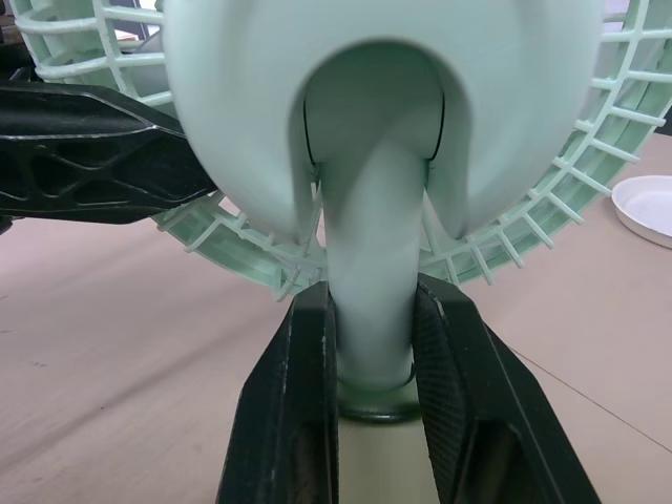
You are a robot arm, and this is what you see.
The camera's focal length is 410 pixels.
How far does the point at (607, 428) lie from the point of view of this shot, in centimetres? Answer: 18 centimetres
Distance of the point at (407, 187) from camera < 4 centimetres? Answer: No
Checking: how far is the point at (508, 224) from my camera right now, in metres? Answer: 0.10 metres
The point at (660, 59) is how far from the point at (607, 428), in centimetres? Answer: 17 centimetres
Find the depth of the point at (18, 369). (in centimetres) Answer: 24 centimetres
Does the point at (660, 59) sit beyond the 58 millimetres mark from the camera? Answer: Yes
